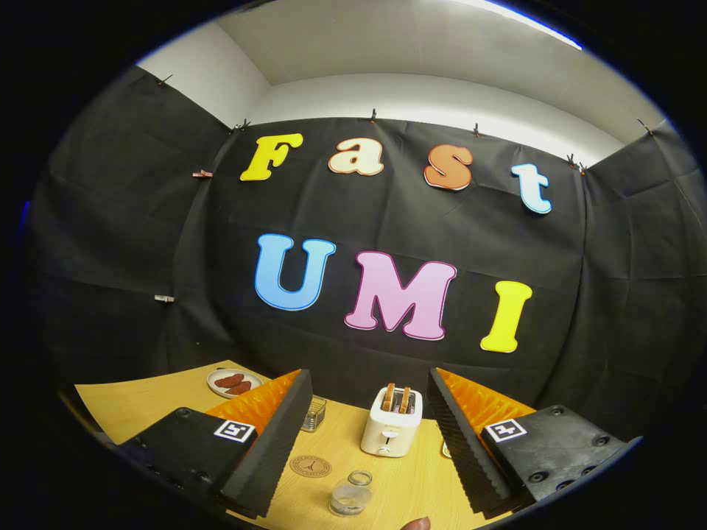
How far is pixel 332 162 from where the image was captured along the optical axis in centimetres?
95.8

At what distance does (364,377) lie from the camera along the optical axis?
0.76 m

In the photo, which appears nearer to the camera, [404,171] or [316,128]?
[404,171]

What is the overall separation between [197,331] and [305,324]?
617mm

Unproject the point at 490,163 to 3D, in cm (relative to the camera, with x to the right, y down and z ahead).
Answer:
(56.9, -50.5, 82.1)

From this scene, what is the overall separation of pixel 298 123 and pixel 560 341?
1705 millimetres

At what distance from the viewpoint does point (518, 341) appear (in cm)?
67.3

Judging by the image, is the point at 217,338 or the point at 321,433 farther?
the point at 217,338

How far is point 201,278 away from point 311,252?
60.5cm

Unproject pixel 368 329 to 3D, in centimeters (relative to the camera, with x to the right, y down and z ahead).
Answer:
(4.9, 24.9, 78.8)

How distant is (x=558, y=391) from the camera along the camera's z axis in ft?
1.79

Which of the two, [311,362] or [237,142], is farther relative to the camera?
[237,142]

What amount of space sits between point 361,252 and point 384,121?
76.6 centimetres

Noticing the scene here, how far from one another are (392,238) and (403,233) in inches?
1.75

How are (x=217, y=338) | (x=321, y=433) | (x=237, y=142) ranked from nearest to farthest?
1. (x=321, y=433)
2. (x=217, y=338)
3. (x=237, y=142)

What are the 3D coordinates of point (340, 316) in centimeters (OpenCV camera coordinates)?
(-4.6, 20.2, 81.6)

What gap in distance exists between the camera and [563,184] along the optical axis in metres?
0.73

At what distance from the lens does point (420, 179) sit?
2.833 feet

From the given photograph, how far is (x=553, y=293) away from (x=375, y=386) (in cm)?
77.4

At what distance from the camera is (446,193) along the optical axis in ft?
2.73

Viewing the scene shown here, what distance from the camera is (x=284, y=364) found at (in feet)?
2.74

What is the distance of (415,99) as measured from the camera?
104.1cm

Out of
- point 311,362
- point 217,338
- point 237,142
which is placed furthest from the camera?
point 237,142
